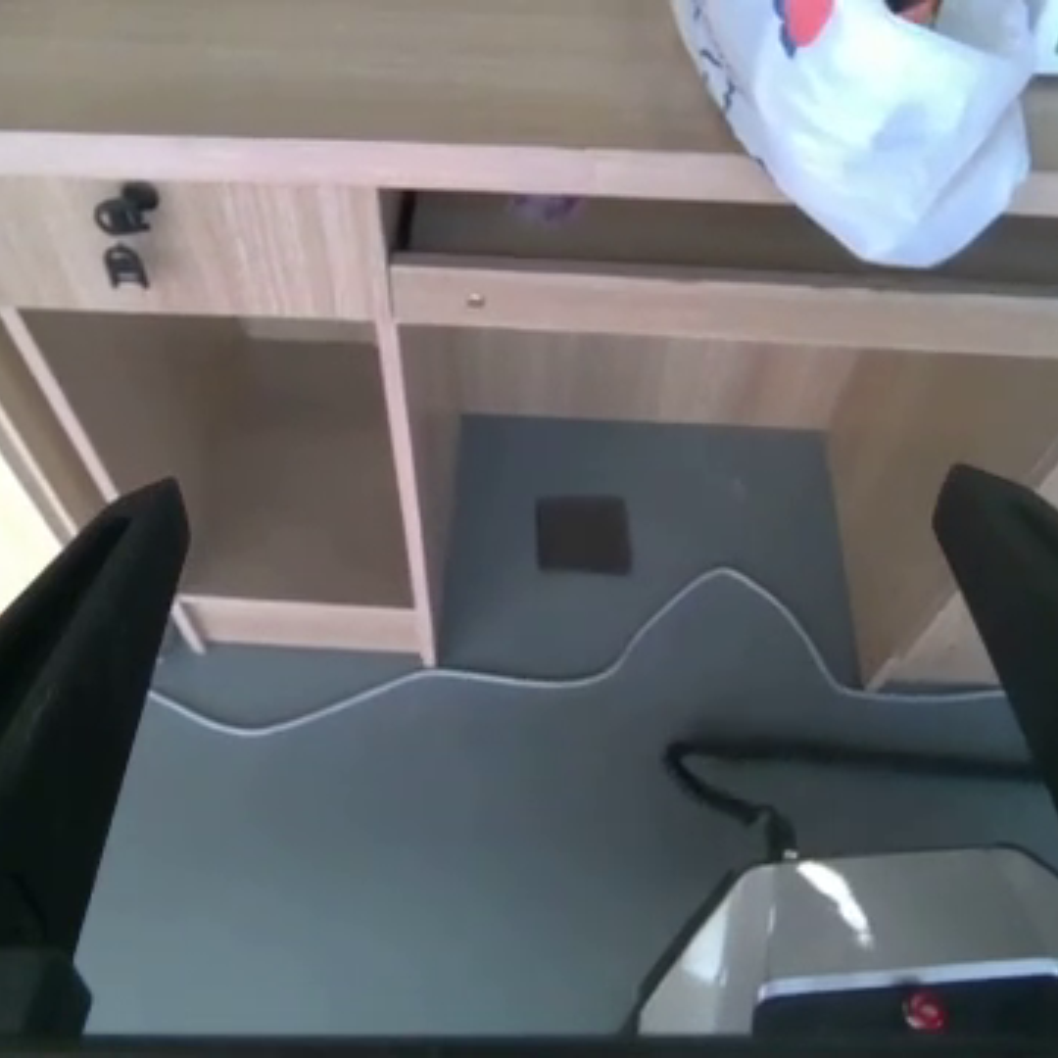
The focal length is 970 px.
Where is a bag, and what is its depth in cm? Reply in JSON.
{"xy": [880, 119], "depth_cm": 41.7}
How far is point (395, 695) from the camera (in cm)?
110.5
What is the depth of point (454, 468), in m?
1.22
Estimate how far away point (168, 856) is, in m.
1.01
